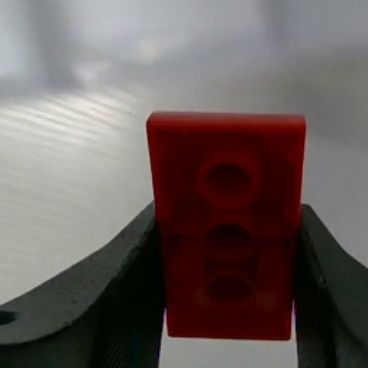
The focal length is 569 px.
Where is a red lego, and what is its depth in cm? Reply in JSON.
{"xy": [228, 225], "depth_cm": 12.5}
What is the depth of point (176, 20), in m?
0.207
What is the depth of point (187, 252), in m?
0.127
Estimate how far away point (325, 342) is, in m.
0.078
